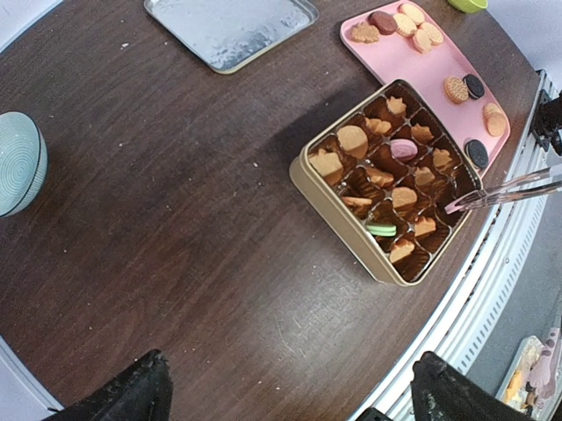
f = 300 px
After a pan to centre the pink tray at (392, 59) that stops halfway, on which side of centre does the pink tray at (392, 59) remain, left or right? right
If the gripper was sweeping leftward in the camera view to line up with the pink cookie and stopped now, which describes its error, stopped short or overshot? overshot
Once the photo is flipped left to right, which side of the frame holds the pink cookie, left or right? left
